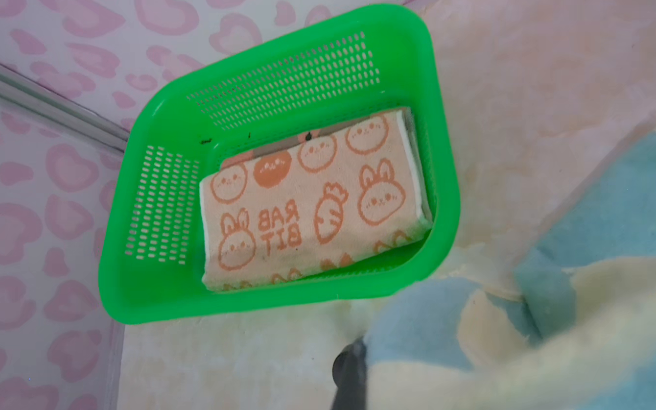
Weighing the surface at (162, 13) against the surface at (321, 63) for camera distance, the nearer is the surface at (321, 63).
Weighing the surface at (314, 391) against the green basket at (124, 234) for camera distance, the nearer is the surface at (314, 391).
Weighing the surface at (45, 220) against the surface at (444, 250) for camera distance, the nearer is the surface at (444, 250).
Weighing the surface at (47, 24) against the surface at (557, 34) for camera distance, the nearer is the surface at (557, 34).
